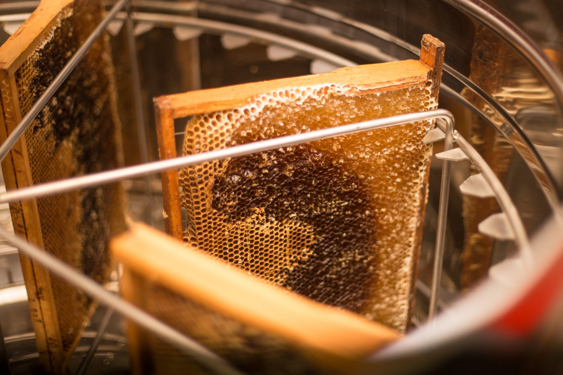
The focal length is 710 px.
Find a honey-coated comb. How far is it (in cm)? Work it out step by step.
Pixel: (313, 184)
Endpoints: (162, 157), (425, 199)
Size in the image = sqrt((425 - 162)^2 + (199 - 157)^2) = 266 px
Actual size: about 20.9 cm
Depth = focal length * actual size / size in the image = 710 * 20.9 / 266 = 55.8 cm
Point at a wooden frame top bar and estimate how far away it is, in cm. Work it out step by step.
Pixel: (248, 296)
Endpoints: (113, 240), (379, 348)
Size in the image = sqrt((379 - 113)^2 + (348 - 240)^2) = 287 px
Actual size: about 15.8 cm
Depth = focal length * actual size / size in the image = 710 * 15.8 / 287 = 39.1 cm
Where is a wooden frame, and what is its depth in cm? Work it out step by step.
Pixel: (362, 86)
Endpoints: (157, 98), (423, 203)
Size in the image = sqrt((423 - 157)^2 + (203 - 98)^2) = 286 px
Actual size: about 21.7 cm
Depth = focal length * actual size / size in the image = 710 * 21.7 / 286 = 53.9 cm
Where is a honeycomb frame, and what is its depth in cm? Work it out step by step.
Pixel: (294, 93)
Endpoints: (161, 156), (427, 170)
Size in the image = sqrt((427 - 161)^2 + (170 - 156)^2) = 266 px
Actual size: about 19.9 cm
Depth = focal length * actual size / size in the image = 710 * 19.9 / 266 = 53.1 cm
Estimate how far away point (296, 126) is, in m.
0.537
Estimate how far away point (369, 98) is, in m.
0.542
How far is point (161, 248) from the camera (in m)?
0.404
